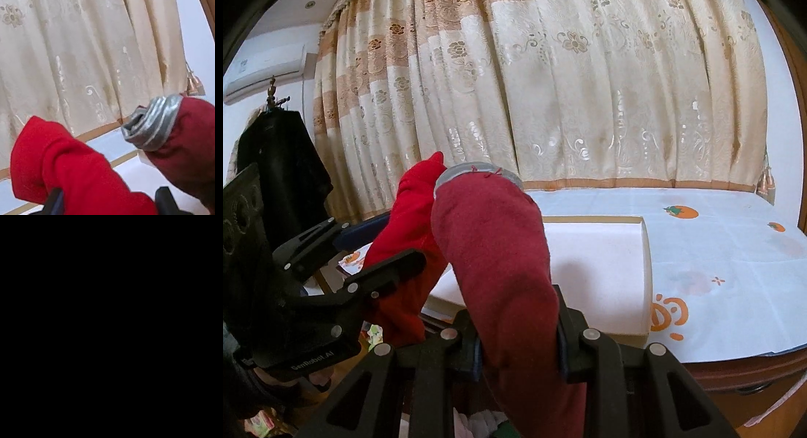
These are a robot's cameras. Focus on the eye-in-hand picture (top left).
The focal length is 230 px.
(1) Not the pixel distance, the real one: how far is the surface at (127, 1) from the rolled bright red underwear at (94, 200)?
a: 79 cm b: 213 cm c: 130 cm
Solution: a
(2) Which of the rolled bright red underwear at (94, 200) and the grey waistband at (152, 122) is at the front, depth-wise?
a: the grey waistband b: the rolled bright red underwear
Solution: b
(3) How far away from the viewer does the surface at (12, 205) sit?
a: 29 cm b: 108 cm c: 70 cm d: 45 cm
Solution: d
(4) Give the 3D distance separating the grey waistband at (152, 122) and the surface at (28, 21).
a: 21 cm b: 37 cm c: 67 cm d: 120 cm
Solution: c
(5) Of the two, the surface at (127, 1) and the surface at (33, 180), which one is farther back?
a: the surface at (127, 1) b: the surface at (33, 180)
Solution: a
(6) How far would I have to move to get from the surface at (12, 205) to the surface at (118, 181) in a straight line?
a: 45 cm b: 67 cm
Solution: a
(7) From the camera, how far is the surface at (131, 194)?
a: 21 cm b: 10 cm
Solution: b
